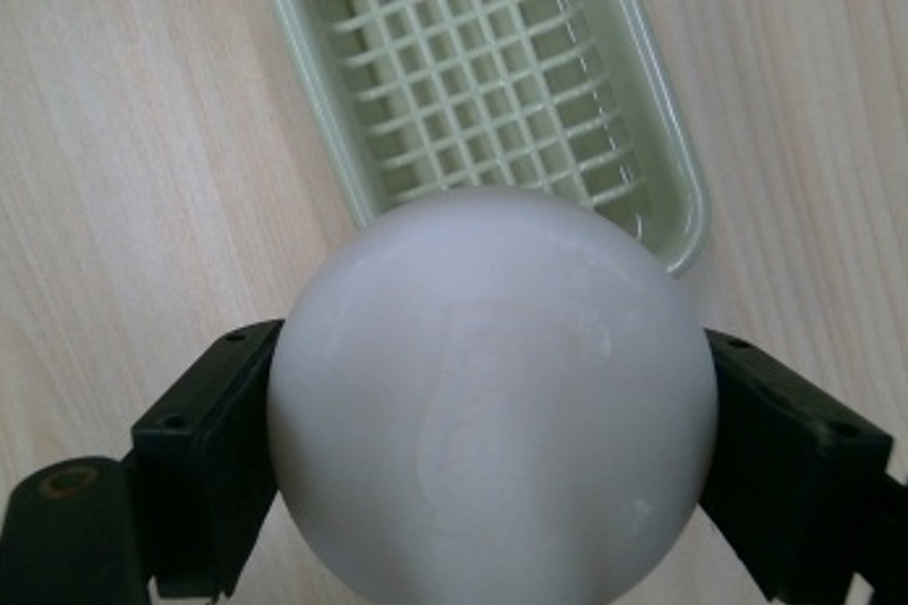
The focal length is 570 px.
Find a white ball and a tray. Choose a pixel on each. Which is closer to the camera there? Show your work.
White ball: pixel (493, 399), depth ~ 6.9 cm
Tray: pixel (495, 106), depth ~ 15.6 cm
Compare the depths: 6.9 < 15.6
Answer: white ball
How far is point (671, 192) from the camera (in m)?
0.144
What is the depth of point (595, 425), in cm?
7.0
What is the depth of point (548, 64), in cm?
15.5
